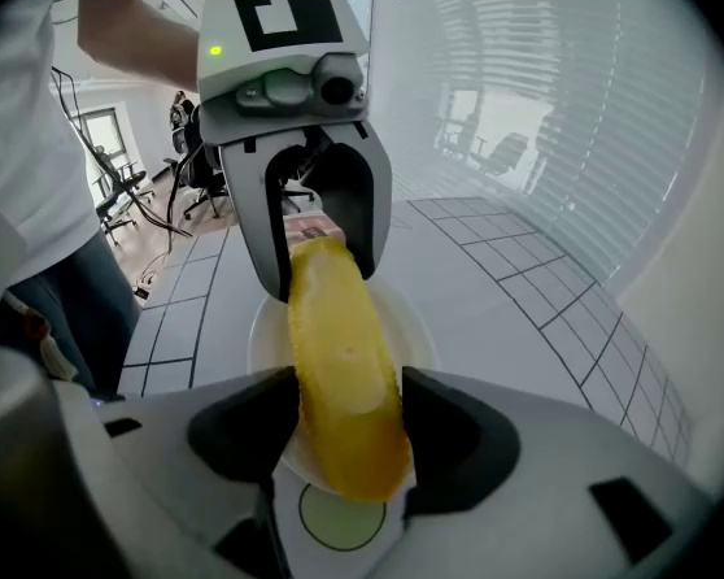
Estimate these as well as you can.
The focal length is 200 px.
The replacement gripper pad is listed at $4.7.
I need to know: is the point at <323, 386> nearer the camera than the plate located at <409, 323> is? yes
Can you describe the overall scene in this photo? A gripper with black-tipped jaws holds a long yellow object above a round white dish on a white table. A second gripper faces it from the far side, and a person in a white top stands at the left. Office chairs and cables are visible in the room behind.
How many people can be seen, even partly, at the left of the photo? One person is partly visible.
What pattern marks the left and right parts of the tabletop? The sides of the white tabletop are marked with a grid of dark lines.
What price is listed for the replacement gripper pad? $4.7
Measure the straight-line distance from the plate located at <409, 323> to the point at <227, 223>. 194 cm
